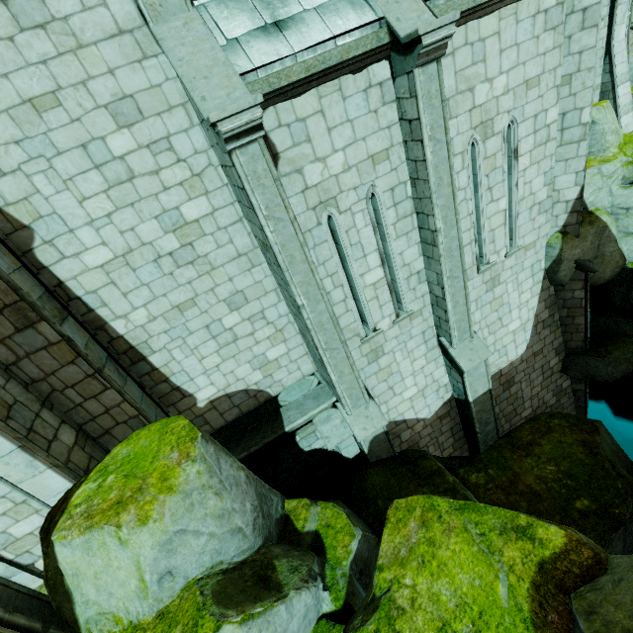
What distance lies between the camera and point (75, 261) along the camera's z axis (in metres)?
5.44

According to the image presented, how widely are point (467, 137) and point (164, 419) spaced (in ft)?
24.6

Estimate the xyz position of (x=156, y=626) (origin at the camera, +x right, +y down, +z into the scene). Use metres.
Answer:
(-1.69, 3.27, 3.34)

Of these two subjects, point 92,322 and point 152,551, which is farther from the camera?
point 92,322

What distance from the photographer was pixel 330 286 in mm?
6418

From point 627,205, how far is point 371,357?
787cm

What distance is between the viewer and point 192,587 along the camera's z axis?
11.8 feet

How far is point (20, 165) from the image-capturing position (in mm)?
4703

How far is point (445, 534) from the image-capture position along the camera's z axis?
3.83 metres

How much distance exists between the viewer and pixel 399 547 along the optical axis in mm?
4066

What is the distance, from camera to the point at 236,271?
658 cm

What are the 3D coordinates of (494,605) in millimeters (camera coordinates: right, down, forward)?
(1819, 2964, 3242)

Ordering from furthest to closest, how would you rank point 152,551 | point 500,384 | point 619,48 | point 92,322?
point 619,48, point 500,384, point 92,322, point 152,551

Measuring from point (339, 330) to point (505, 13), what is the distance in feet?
20.8

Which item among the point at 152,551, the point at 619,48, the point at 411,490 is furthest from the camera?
the point at 619,48

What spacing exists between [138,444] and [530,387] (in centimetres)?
1115

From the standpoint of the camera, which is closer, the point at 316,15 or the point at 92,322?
the point at 316,15

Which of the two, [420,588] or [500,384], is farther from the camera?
[500,384]

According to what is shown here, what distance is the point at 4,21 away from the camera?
13.5ft

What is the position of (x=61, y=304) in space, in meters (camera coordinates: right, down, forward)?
(-4.47, -0.22, 5.56)

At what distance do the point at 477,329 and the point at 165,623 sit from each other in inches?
335

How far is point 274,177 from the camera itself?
15.2 ft

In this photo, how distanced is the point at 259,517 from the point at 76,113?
6554 millimetres
